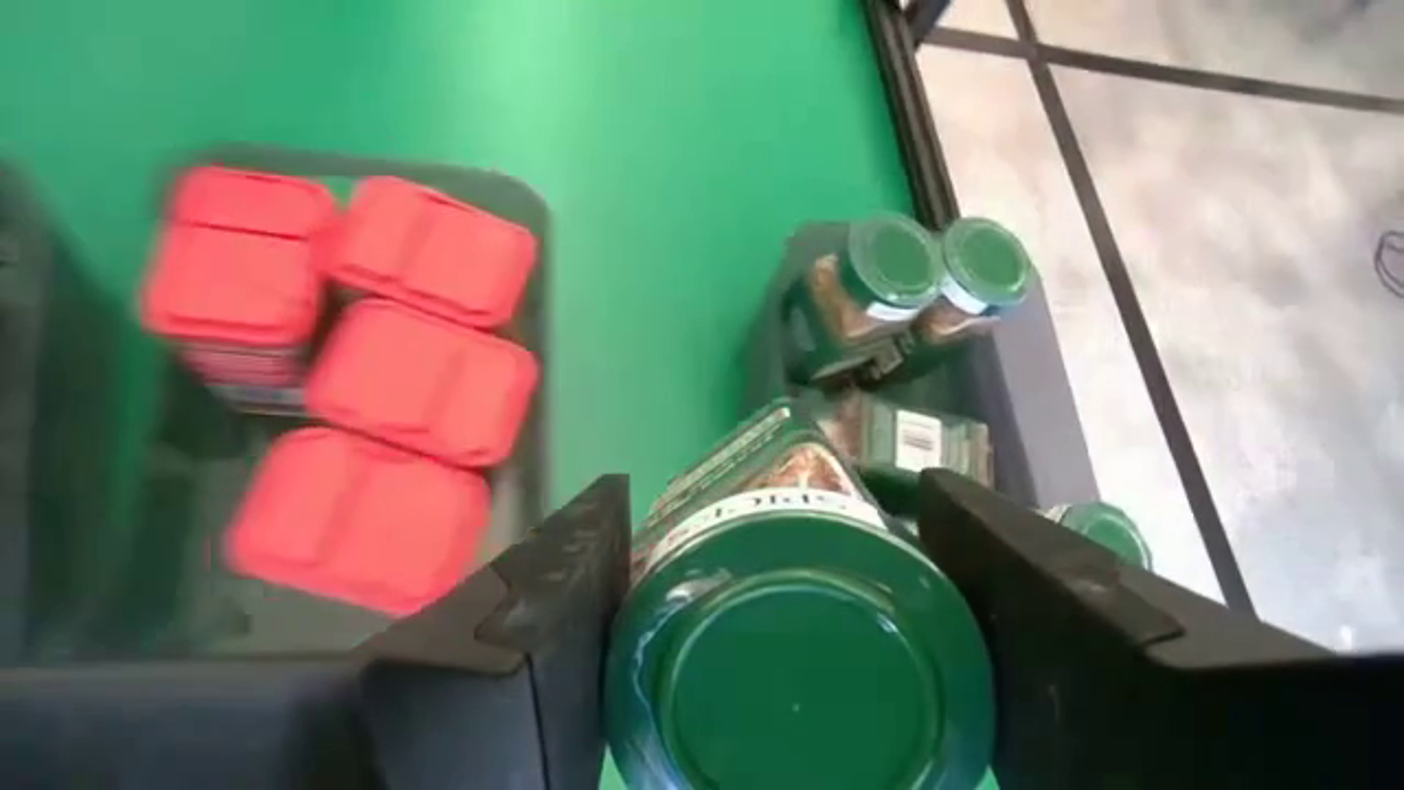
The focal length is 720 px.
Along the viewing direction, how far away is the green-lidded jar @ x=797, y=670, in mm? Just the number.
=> 78
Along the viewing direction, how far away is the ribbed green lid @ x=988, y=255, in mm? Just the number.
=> 318
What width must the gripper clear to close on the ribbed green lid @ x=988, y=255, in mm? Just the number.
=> 46
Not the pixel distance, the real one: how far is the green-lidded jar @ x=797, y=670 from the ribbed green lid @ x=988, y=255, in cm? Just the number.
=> 28.3
